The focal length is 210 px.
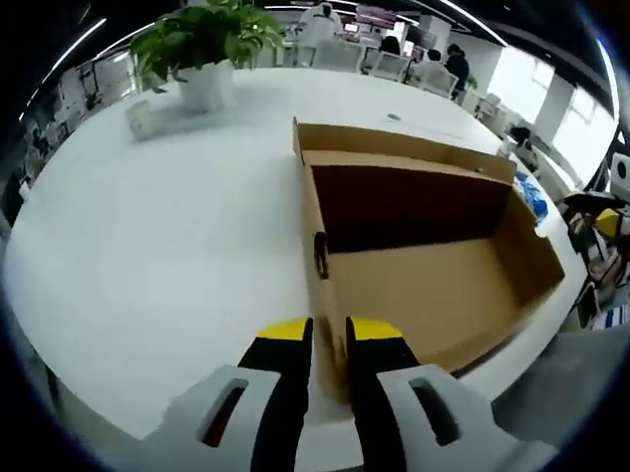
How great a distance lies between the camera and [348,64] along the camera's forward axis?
1.489m

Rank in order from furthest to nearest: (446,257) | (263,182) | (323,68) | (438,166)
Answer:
(323,68), (438,166), (263,182), (446,257)

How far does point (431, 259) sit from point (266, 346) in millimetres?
204

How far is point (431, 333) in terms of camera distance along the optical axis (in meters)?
0.164

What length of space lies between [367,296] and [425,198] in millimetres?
113

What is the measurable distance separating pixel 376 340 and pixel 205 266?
17.3 cm

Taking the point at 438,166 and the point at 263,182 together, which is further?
the point at 438,166

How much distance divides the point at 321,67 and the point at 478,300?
2130mm

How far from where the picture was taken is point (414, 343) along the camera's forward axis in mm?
158

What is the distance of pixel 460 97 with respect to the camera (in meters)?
2.511

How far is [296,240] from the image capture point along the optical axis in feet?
0.712

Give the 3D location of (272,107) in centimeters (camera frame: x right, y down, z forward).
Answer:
(-10.1, -29.8, 41.9)

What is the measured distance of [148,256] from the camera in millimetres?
184

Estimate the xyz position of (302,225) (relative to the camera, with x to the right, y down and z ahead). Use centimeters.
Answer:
(-1.3, -1.1, 22.8)

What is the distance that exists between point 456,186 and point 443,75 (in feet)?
9.571

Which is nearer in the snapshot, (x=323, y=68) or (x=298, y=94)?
(x=298, y=94)

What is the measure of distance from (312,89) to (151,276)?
0.630 metres

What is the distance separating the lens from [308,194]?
5.85 inches

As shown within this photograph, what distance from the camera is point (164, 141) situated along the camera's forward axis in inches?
12.47

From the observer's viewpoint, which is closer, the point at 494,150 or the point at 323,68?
the point at 494,150

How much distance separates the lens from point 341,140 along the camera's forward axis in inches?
11.32

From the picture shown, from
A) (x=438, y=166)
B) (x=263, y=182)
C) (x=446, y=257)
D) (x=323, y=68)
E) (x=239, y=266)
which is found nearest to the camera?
(x=239, y=266)

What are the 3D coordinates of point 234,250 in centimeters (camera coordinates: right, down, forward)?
(-8.1, 1.5, 20.3)
